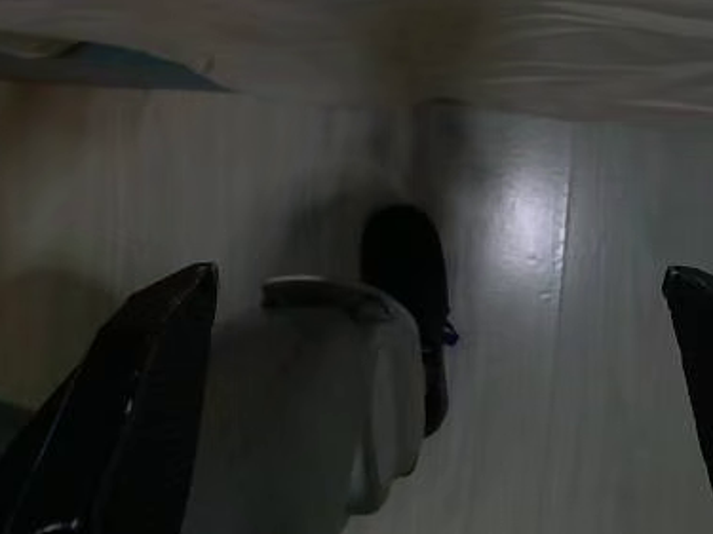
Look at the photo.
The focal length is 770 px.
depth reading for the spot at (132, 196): 26.8 in
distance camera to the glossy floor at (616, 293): 24.9 in
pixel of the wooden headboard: no wooden headboard visible
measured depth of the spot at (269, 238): 26.3 in
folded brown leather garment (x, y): not in frame
